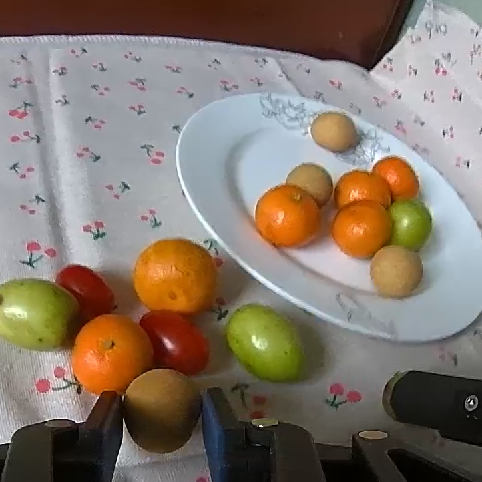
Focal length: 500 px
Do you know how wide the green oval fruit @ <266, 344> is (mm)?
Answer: about 29 mm
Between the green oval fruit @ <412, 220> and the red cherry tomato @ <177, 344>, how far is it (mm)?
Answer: about 150 mm
